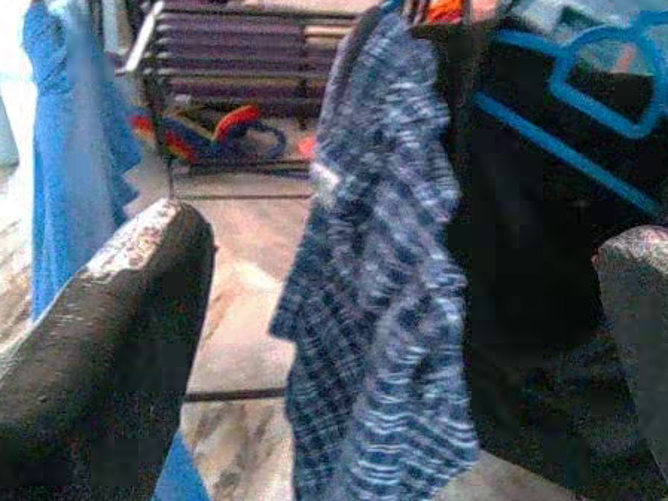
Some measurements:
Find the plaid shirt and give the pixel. (383, 268)
